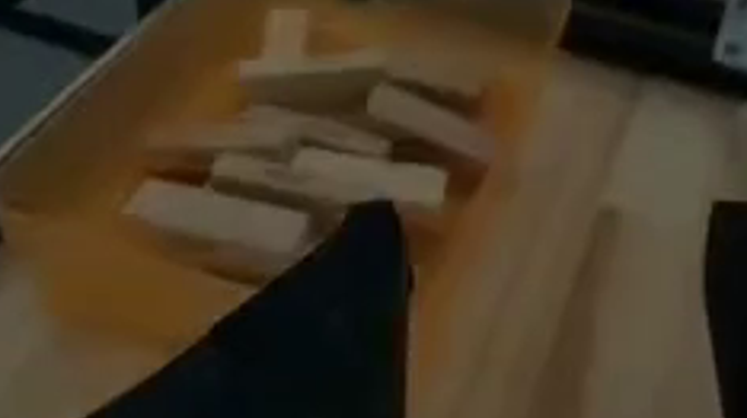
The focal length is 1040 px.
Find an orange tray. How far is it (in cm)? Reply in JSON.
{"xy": [126, 282], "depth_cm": 40.3}
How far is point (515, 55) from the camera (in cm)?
59.1
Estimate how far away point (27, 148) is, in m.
0.422
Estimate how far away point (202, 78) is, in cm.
54.2
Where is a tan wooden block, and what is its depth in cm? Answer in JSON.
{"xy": [400, 110], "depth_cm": 51.2}
